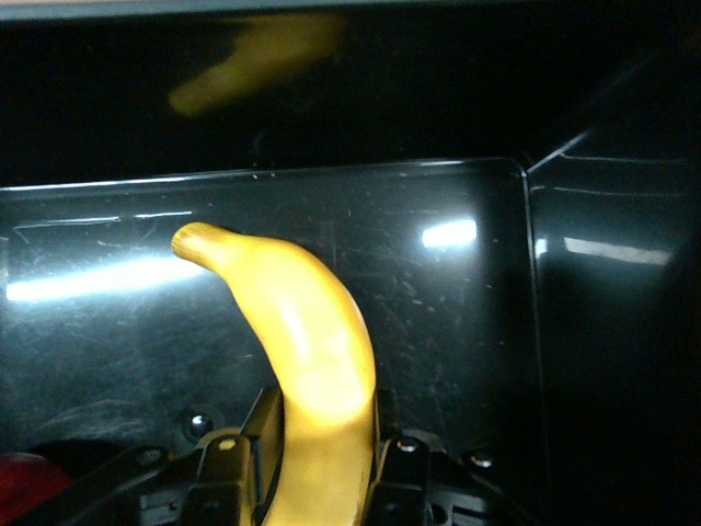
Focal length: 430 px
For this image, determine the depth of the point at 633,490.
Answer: The point at 633,490 sits about 141 millimeters away.
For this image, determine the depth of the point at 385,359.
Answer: The point at 385,359 sits about 184 millimeters away.
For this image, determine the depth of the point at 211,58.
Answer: The point at 211,58 sits about 107 millimeters away.
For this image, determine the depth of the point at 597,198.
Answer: The point at 597,198 sits about 148 millimeters away.
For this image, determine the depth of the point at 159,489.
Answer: The point at 159,489 sits about 105 millimeters away.
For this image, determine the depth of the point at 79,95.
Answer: The point at 79,95 sits about 119 millimeters away.
